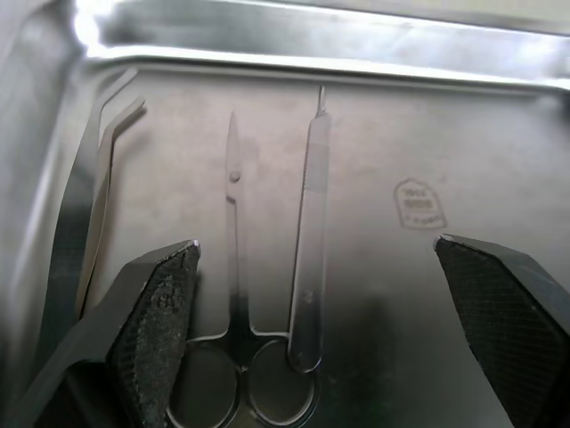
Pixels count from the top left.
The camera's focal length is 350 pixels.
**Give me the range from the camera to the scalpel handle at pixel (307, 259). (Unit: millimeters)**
114mm

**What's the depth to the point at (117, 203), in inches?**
4.4in

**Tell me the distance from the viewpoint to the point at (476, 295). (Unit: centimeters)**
8.2cm

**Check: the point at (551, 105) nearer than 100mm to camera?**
Nope

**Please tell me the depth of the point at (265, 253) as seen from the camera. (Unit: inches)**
4.4in

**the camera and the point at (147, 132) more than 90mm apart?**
Yep

